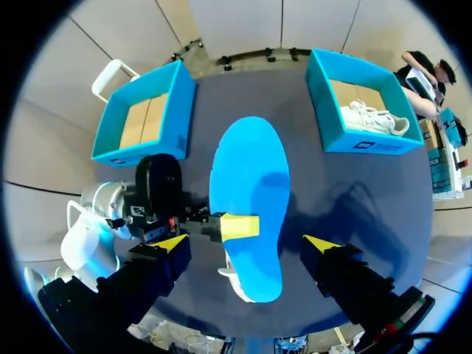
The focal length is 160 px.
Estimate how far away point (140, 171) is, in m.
0.150
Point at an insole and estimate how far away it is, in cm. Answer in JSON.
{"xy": [249, 177], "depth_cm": 16.4}
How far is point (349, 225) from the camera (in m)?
0.366
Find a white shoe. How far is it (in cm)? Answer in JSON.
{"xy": [359, 117], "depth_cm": 32.8}
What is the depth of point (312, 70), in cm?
35.7
